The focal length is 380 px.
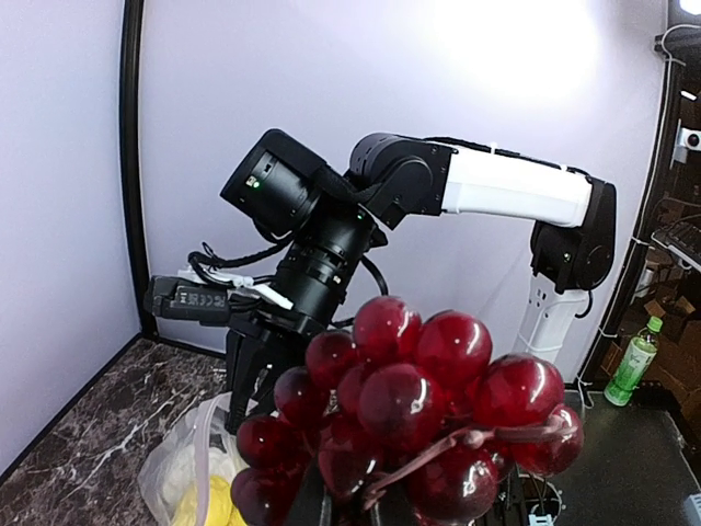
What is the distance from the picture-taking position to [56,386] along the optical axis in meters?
0.526

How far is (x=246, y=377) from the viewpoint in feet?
0.817

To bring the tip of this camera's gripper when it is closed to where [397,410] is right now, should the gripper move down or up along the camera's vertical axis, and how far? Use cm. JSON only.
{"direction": "up", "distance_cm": 2.3}

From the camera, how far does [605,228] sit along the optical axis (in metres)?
0.330

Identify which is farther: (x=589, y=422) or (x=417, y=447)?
(x=589, y=422)

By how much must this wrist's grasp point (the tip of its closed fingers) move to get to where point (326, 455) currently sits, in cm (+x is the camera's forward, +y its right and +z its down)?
(-1.6, -0.6, -1.1)

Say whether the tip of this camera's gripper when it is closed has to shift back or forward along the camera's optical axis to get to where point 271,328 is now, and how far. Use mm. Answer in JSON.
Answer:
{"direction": "forward", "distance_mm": 163}

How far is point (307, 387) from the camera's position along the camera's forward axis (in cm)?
10.4

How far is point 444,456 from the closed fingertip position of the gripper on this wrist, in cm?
3.0

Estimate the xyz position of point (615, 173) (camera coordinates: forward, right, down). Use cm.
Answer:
(54.4, 49.8, -16.5)

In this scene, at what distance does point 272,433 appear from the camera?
0.329ft

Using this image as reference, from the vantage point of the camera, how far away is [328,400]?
10.3cm

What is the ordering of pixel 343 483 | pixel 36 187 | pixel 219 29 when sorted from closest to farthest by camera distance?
1. pixel 343 483
2. pixel 36 187
3. pixel 219 29

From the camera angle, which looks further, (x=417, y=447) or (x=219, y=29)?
(x=219, y=29)

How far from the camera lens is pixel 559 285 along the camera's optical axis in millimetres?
374

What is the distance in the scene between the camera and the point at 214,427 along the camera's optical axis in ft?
0.819

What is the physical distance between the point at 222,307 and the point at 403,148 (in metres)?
0.171

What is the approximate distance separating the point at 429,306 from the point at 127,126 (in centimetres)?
70.0

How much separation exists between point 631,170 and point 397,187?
0.573 m

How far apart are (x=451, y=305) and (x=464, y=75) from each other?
41.8 centimetres

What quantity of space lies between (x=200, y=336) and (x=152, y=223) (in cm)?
28.6

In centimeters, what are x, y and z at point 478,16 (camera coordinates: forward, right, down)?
(49.2, 22.2, -40.2)

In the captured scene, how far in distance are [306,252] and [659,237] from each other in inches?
27.65

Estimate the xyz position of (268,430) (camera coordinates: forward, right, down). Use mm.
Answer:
(101, -21, 48)

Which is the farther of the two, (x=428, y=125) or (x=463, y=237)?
(x=463, y=237)

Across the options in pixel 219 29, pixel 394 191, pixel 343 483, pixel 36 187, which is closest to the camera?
pixel 343 483

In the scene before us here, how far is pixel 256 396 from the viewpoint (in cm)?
27.4
